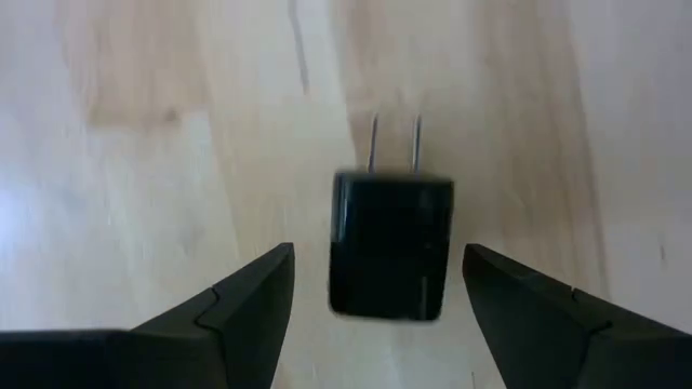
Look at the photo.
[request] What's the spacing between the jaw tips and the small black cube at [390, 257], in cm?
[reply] 0.9 centimeters
